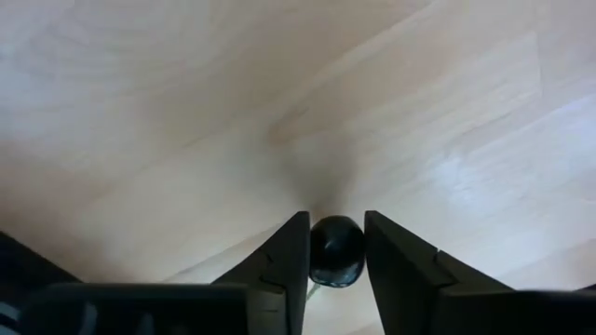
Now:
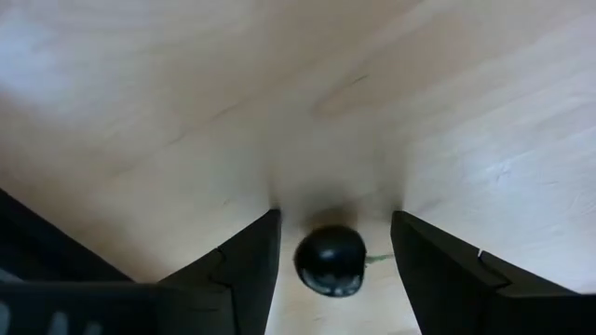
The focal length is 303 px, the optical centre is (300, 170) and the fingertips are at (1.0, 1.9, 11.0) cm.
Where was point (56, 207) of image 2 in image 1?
[37, 232]
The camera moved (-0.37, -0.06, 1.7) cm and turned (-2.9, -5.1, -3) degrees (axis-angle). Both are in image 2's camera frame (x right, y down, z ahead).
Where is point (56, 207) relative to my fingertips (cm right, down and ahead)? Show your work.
Same point in image 1: (37, 232)
Lens distortion: small
Without the rotation = (37, 232) rotated by (2.9, 5.1, 3) degrees = (81, 200)
Shift in x = 81 - 56 = 25 px
Pixels from centre = 81 - 300 = -219 px
Depth = (focal length * move right - pixels from centre * move ahead) / shift = (303 * (-0.37) - (-219) * 1.7) / 25 = (-112.11 - (-372.3)) / 25 = 260.19 / 25 = 10.4 cm
Right of the camera = (x - centre x) * depth / focal length = (56 - 300) * 10.4 / 303 = -8.4 cm
Down from the camera = (y - centre y) * depth / focal length = (207 - 170) * 10.4 / 303 = 1.3 cm
Offset = (right, down, depth) - fingertips = (-8.4, 1.3, 10.4) - (1.0, 1.9, 11.0) = (-9.4, -0.6, -0.6) cm
Between the fingers? no
